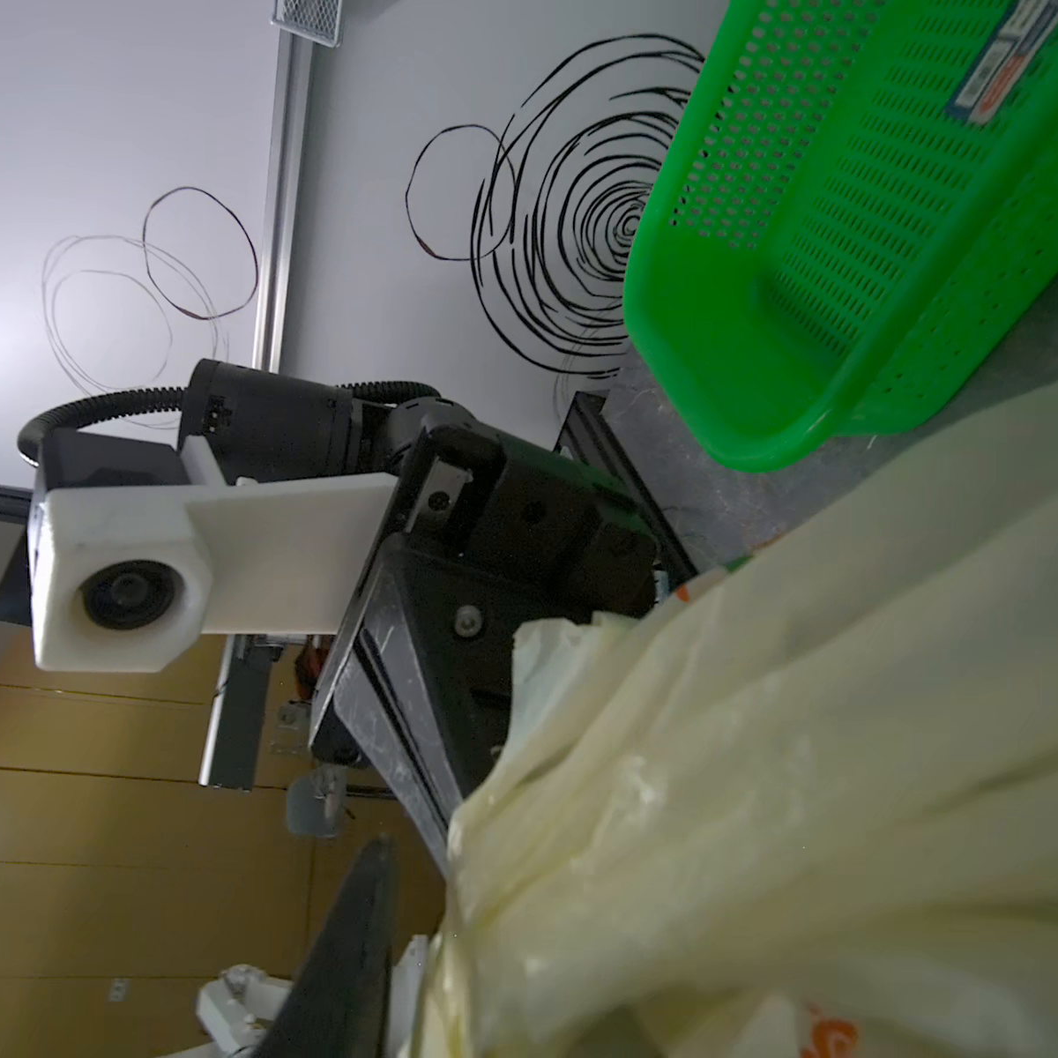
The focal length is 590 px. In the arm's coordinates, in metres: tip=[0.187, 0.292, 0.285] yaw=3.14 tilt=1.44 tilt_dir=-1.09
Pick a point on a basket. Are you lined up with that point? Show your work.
Basket: at (868, 214)
Spot straight below the gripper: right of the picture
Error right in the picture ≈ -0.015 m
Error up in the picture ≈ 0.345 m
Picture right, in the arm's axes = (cos(yaw), sin(yaw)) = (cos(3.14), sin(3.14)) = (-1.000, 0.002)
Picture up, in the arm's axes = (-sin(yaw), cos(yaw)) = (-0.002, -1.000)
Move = error right * picture right + error up * picture up = -0.015 * (-1.000, 0.002) + 0.345 * (-0.002, -1.000) = (0.014, -0.345) m
Target = tip + move = (0.187, 0.292) + (0.014, -0.345) = (0.201, -0.053) m
Distance to move = sqrt(0.014^2 + (-0.345)^2) = 0.345 m
Lined up (within 0.02 m)? 0.345 >= 0.02, so no
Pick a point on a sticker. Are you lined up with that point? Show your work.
Sticker: at (979, 112)
Spot straight below the gripper: right of the picture
Error right in the picture ≈ 0.046 m (measured in the arm's xy plane; from this camera angle, the point appears left of the landing spot)
Error up in the picture ≈ 0.331 m
Picture right, in the arm's axes = (cos(yaw), sin(yaw)) = (cos(3.14), sin(3.14)) = (-1.000, 0.002)
Picture up, in the arm's axes = (-sin(yaw), cos(yaw)) = (-0.002, -1.000)
Move = error right * picture right + error up * picture up = 0.046 * (-1.000, 0.002) + 0.331 * (-0.002, -1.000) = (-0.047, -0.331) m
Target = tip + move = (0.187, 0.292) + (-0.047, -0.331) = (0.140, -0.039) m
Distance to move = sqrt((-0.047)^2 + (-0.331)^2) = 0.334 m
Lined up (within 0.02 m)? 0.334 >= 0.02, so no
